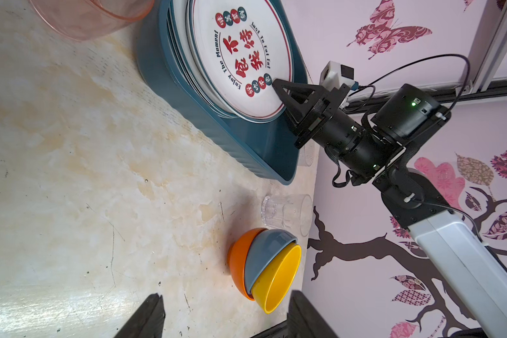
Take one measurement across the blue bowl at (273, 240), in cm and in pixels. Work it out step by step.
Real span ≈ 9.2 cm
Edges: (244, 275), (283, 230)
Apparent span = sqrt((283 - 244)^2 + (275 - 230)^2) = 60 px
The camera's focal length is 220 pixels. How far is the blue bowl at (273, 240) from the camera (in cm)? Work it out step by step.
Depth = focal length * real span / apparent span = 220 * 9.2 / 60 = 33.7 cm
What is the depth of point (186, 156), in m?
0.303
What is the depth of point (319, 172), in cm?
86.9
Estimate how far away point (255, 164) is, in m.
0.337
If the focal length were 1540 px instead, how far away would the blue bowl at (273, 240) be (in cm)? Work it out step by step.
Depth = focal length * real span / apparent span = 1540 * 9.2 / 60 = 236.1 cm
